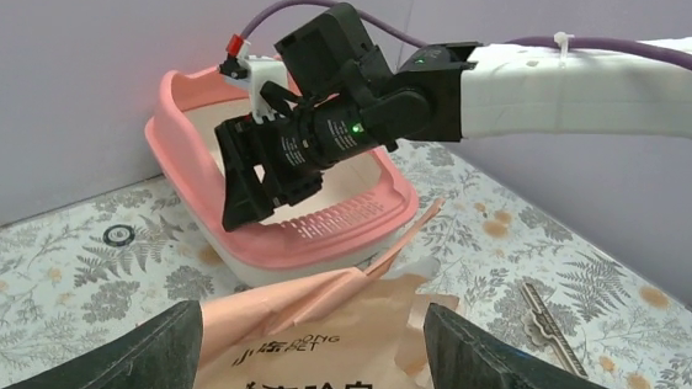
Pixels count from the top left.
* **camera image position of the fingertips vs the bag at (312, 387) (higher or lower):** higher
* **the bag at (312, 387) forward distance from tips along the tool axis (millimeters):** 41
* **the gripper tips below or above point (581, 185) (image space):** below
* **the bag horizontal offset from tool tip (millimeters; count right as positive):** -2
